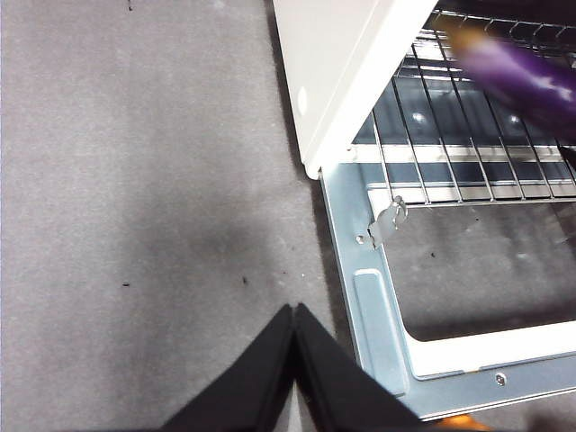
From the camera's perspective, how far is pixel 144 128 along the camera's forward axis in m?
0.307

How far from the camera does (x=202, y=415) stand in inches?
2.79

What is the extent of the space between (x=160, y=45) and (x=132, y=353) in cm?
24.7

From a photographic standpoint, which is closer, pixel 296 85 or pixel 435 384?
pixel 435 384

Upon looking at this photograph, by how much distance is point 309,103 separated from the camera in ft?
0.884

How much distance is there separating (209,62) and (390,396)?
0.333m

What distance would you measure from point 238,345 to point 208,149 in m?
0.146

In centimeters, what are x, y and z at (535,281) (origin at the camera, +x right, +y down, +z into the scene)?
(19.4, 5.2, 33.0)

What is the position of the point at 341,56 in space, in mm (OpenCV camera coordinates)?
(24, -84, 214)

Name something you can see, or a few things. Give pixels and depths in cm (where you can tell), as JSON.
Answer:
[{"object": "grey table", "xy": [135, 225], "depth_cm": 27.3}, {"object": "eggplant", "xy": [530, 77]}, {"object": "rack", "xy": [467, 162], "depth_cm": 33.0}]

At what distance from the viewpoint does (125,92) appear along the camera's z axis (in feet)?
1.039

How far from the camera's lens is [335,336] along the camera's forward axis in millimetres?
273

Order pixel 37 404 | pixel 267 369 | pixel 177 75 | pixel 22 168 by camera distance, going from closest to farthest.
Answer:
pixel 267 369, pixel 37 404, pixel 22 168, pixel 177 75

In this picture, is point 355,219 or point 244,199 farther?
point 244,199

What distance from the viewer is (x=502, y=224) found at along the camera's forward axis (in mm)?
348

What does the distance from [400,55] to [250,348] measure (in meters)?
0.157

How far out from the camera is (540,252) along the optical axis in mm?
344

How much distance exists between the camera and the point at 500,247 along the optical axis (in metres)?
0.337
